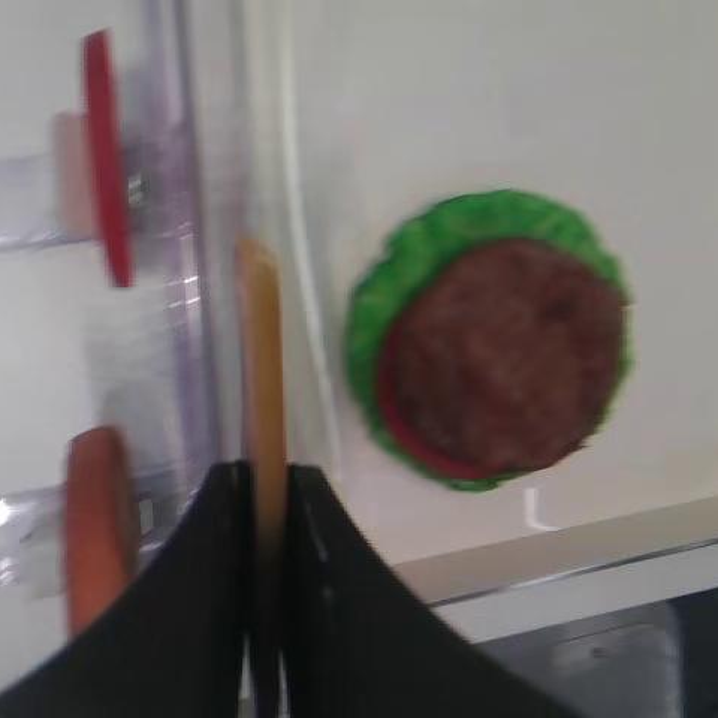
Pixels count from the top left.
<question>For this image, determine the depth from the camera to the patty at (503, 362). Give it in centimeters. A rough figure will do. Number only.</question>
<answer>27</answer>
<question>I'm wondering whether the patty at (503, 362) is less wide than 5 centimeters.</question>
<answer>no</answer>
